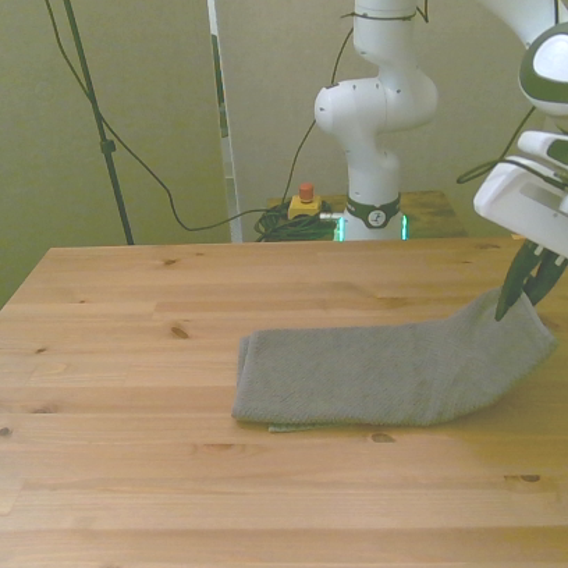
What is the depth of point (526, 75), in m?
0.593
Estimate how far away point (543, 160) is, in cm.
55.8
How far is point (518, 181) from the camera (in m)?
0.574
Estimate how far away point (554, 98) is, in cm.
57.9
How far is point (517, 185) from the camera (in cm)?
57.6
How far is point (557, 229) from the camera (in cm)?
58.7
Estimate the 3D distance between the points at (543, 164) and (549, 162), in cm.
0.7
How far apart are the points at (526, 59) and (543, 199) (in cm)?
15.6
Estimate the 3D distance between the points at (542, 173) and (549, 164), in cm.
1.1
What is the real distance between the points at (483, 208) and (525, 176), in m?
0.052
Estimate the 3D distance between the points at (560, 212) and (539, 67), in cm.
15.5
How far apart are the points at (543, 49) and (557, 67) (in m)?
0.030
